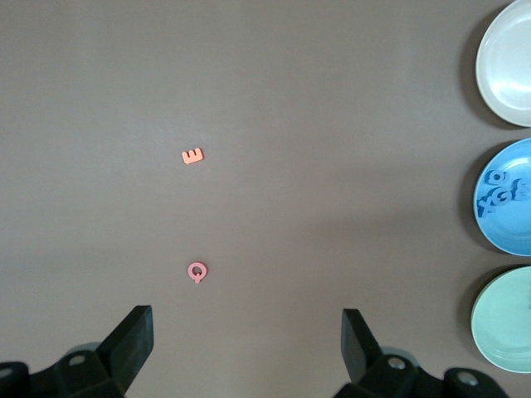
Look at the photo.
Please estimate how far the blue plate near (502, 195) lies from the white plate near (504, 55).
0.224 m.
